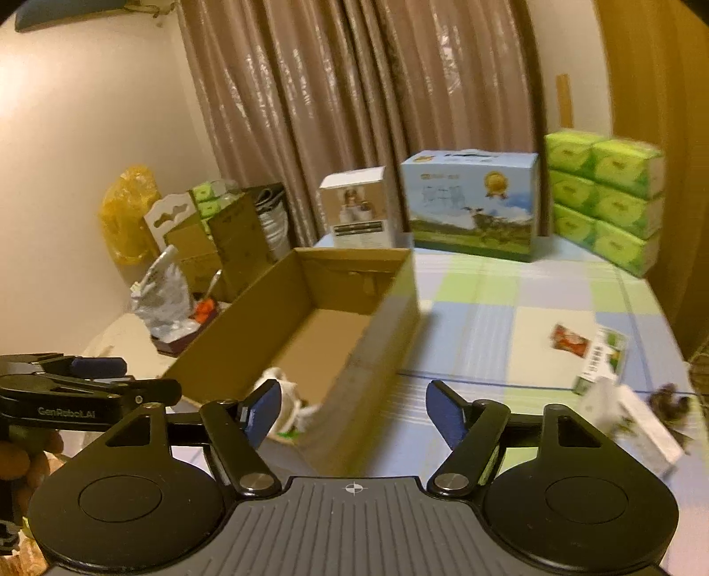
1. Please report the distance between the lens and the green-and-white carton near (602, 363).
A: 61.8 centimeters
B: 113.9 centimeters
C: 33.5 centimeters
D: 18.2 centimeters
C
2. closer one? the red packet near (569, 339) / the point at (234, 152)
A: the red packet near (569, 339)
B: the point at (234, 152)
A
3. How much is the distance from the green-and-white carton near (602, 363) to the point at (547, 279)?
A: 12.3 centimeters
B: 53.8 centimeters
C: 25.7 centimeters
C
4. is the point at (602, 364) more distant from the lens than the point at (547, 279)
A: No
B: Yes
A
5. Which of the point at (200, 327) or the point at (247, 269) is the shorter distance from the camera?
A: the point at (247, 269)
B: the point at (200, 327)
B
6. How much distance separates the camera from the point at (293, 454)?
A: 53.0 centimeters
B: 25.4 centimeters
C: 5.9 centimeters
D: 12.2 centimeters
B
7. how about the point at (428, 323), is it farther than 20 centimeters from the camera
A: Yes
B: No
A
8. How long would a straight line from the point at (428, 323) to the red packet near (569, 339) be?
A: 73.4 centimeters
B: 41.1 centimeters
C: 23.0 centimeters
C
